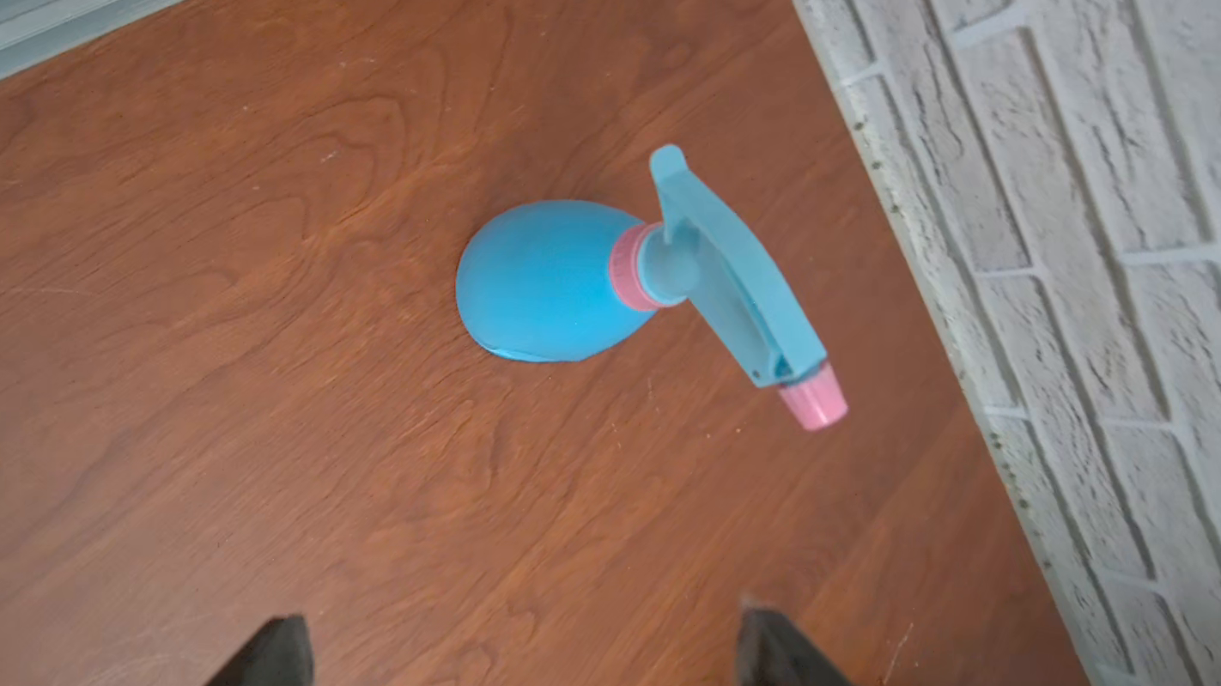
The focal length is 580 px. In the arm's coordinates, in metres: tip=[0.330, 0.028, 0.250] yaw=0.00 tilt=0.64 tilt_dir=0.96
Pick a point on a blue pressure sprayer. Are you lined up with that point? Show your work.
Blue pressure sprayer: pixel (567, 274)
Going straight down, the gripper lands at: (355, 424)
Offset right in the image ~ 0.070 m
Offset up in the image ~ 0.068 m
Image right, in the arm's axes = (cos(yaw), sin(yaw)) = (cos(0.00), sin(0.00)) = (1.000, 0.000)
Image up, in the arm's axes = (-sin(yaw), cos(yaw)) = (0.000, 1.000)
Move = offset right * image right + offset up * image up = 0.070 * (1.000, 0.000) + 0.068 * (0.000, 1.000) = (0.070, 0.068) m
Target = tip + move = (0.330, 0.028) + (0.070, 0.068) = (0.400, 0.096) m
Length of the move = sqrt(0.070**2 + 0.068**2) = 0.098 m
Lined up (within 0.02 m)? 0.098 >= 0.02, so no
